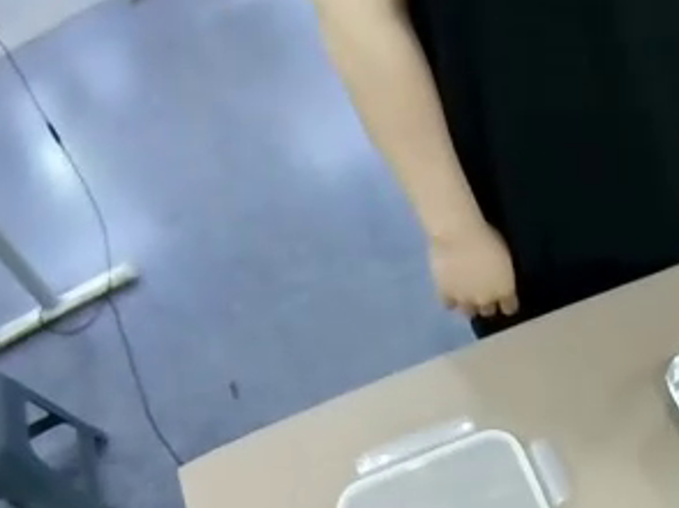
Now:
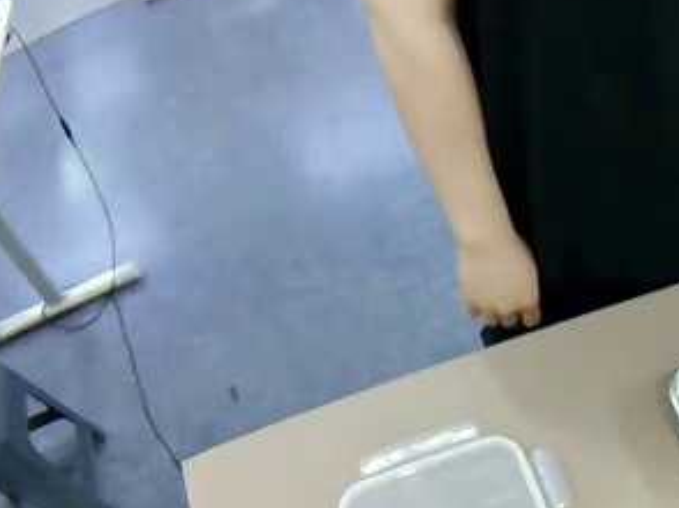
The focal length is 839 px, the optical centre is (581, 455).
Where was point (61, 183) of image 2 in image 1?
[52, 187]
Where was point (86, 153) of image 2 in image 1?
[75, 156]
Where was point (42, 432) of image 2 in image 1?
[43, 438]
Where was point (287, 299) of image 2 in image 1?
[283, 293]
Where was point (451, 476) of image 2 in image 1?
[448, 473]
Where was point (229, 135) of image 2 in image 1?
[219, 130]
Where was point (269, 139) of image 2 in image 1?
[259, 133]
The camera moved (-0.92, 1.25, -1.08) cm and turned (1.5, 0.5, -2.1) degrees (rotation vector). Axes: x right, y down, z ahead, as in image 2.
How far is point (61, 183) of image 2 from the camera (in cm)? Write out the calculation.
Match in image 1: (52, 187)
Lens distortion: too large to triangulate
Depth: about 214.3 cm
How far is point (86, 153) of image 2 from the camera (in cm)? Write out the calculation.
Match in image 1: (75, 156)
Lens distortion: too large to triangulate
Depth: about 219.1 cm
